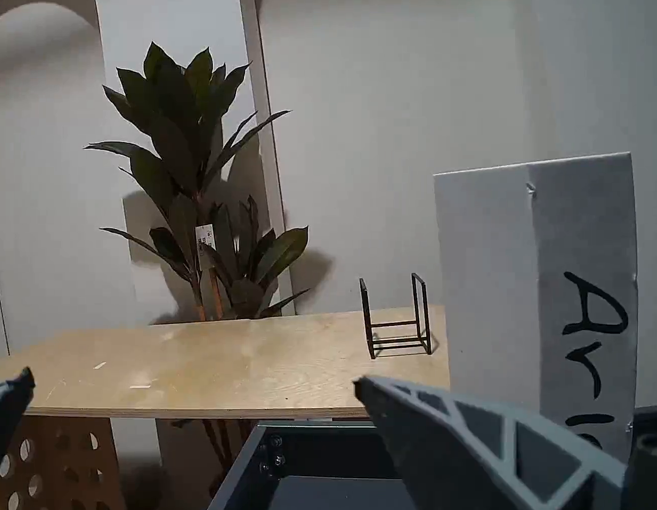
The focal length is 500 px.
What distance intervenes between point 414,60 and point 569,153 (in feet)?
1.743

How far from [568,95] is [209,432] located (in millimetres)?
1375

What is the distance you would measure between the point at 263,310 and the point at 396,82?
0.823 m

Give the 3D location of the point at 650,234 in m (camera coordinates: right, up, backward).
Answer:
(0.868, 0.052, -1.372)

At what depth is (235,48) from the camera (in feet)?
4.698

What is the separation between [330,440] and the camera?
0.462m

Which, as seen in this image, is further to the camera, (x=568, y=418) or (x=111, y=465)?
(x=111, y=465)

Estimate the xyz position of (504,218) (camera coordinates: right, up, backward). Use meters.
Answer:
(0.075, 0.015, -0.222)

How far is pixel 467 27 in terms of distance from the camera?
153.1 cm

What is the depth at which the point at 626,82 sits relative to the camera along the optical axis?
4.363 ft

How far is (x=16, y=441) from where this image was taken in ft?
3.572

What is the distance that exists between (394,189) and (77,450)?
1219 millimetres

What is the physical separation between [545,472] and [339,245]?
5.210ft

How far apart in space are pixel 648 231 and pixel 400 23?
0.925 m

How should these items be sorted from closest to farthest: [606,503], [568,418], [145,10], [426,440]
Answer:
[606,503] < [426,440] < [568,418] < [145,10]

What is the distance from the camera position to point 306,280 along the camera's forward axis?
1.703m

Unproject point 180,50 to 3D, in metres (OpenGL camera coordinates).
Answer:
(-0.437, 0.642, -1.448)

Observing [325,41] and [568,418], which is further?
[325,41]

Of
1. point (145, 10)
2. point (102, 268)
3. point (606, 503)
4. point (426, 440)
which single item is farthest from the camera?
point (102, 268)

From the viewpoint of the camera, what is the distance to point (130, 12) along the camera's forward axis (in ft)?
4.754

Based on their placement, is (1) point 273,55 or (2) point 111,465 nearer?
(2) point 111,465

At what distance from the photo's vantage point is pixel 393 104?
158.9 centimetres

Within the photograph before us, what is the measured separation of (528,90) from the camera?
1524 millimetres
